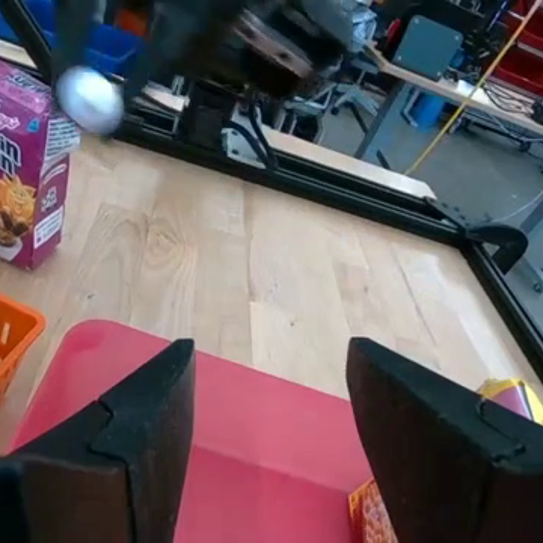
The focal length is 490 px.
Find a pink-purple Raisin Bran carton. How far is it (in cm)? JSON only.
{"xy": [11, 136], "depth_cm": 28.4}
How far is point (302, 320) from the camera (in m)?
0.41
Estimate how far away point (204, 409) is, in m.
0.28
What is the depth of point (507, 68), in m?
4.05
